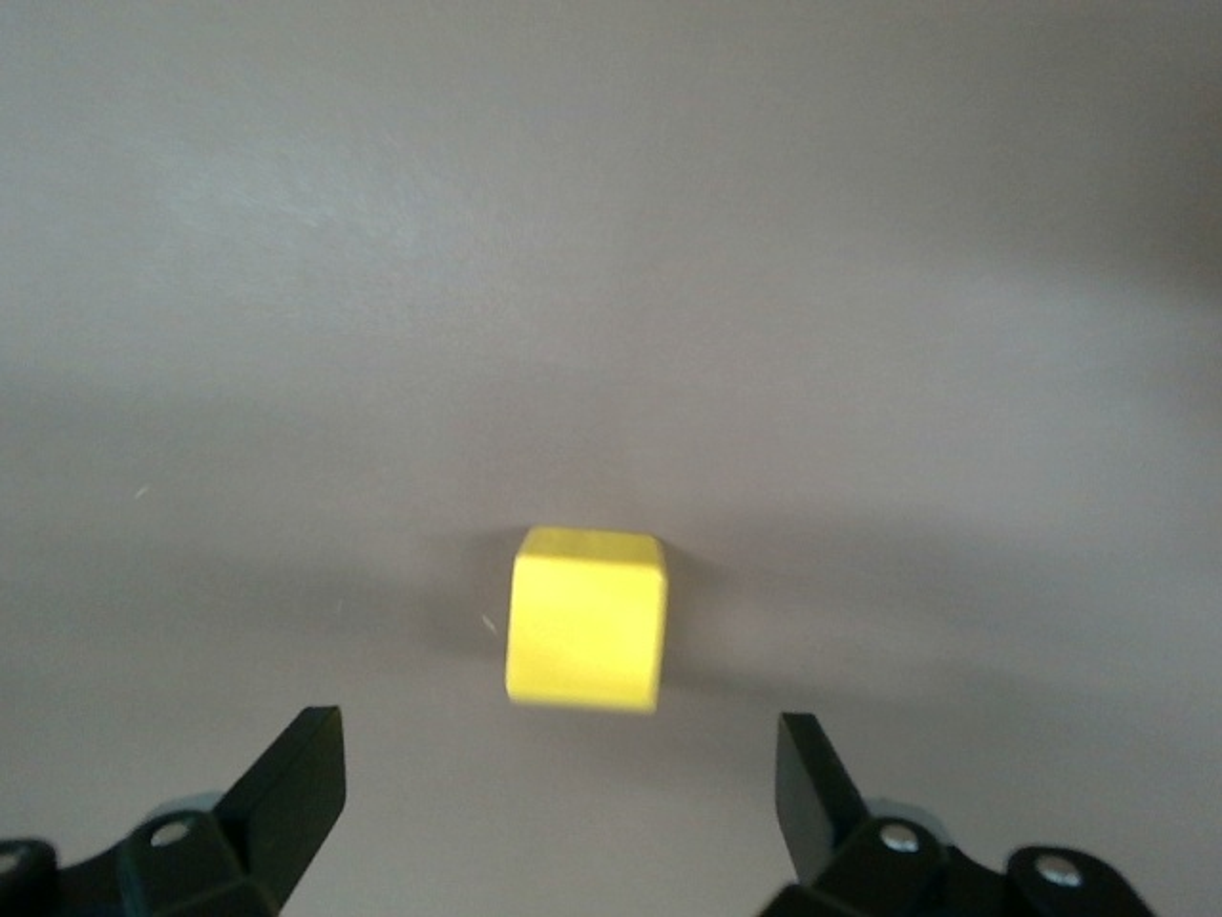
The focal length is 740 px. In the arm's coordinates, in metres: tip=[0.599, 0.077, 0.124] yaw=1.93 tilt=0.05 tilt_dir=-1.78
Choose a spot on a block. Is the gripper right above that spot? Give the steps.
Block: at (587, 602)
Where the gripper would land: (591, 623)
Offset right in the picture ≈ -0.001 m
Offset up in the picture ≈ 0.007 m
Picture right, in the arm's axes = (cos(yaw), sin(yaw)) = (cos(1.93), sin(1.93)) = (-0.352, 0.936)
Picture up, in the arm's axes = (-sin(yaw), cos(yaw)) = (-0.936, -0.352)
Move = offset right × picture right + offset up × picture up = -0.001 × (-0.352, 0.936) + 0.007 × (-0.936, -0.352) = (-0.006, -0.003) m
New position = tip + move = (0.599, 0.077) + (-0.006, -0.003) = (0.593, 0.074) m
Length of the move = √((-0.006)² + (-0.003)²) = 0.007 m
Lined up (within 0.02 m)? 0.007 < 0.02, so yes
